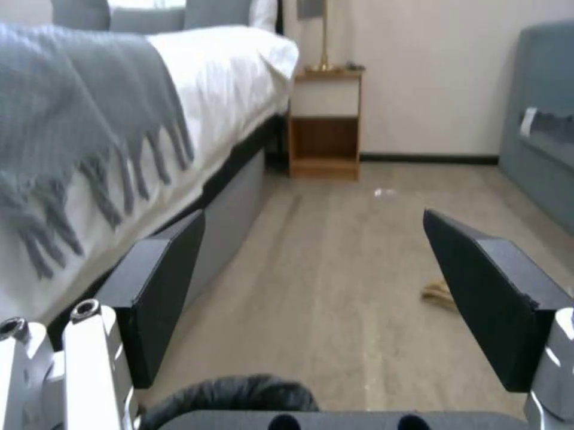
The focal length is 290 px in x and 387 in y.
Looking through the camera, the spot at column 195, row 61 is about 0.764 m away.
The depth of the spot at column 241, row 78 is 1.032 m.
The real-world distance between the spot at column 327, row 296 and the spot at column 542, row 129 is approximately 1.136 m.
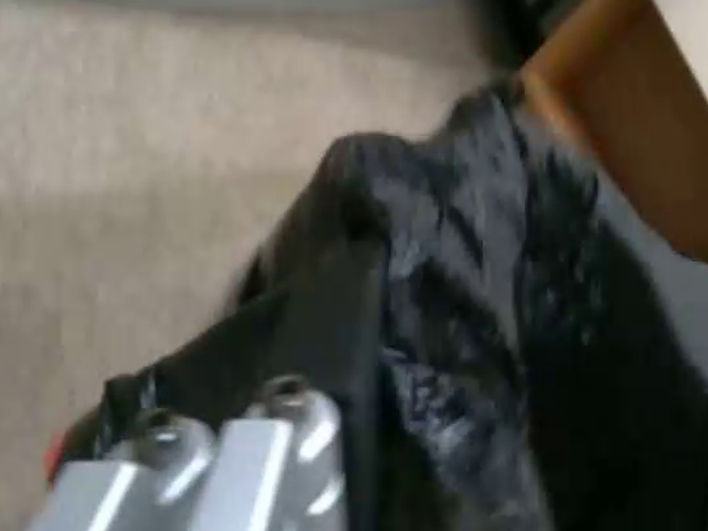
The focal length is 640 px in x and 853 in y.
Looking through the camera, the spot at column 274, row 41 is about 0.660 m away.
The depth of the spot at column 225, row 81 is 0.581 m.
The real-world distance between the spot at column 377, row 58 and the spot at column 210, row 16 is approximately 0.265 m.
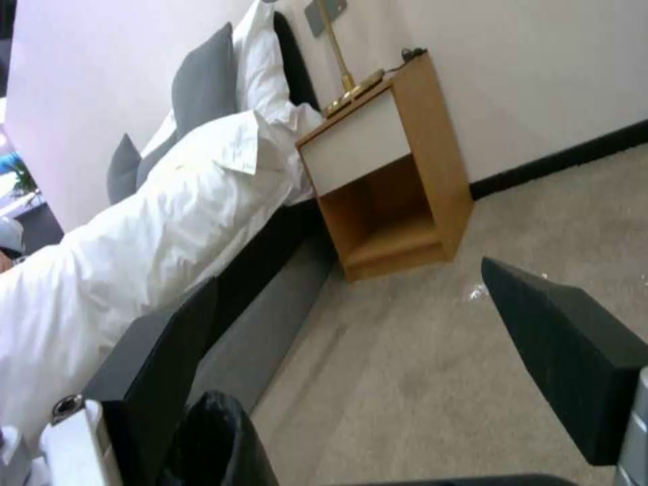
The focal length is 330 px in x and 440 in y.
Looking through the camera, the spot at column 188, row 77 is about 1.301 m away.
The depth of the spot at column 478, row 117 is 1.101 m.
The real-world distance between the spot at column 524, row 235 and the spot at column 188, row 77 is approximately 1.238 m.
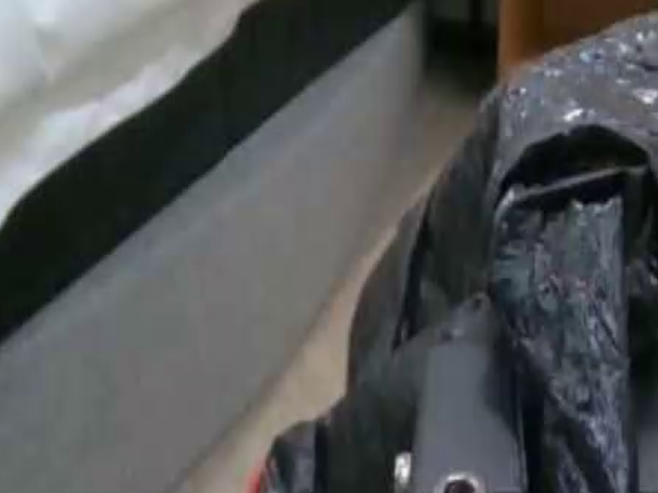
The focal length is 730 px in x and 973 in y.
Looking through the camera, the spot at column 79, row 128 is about 0.495 m away.
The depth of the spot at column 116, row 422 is 0.613 m.
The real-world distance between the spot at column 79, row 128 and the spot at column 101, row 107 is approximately 0.022 m.
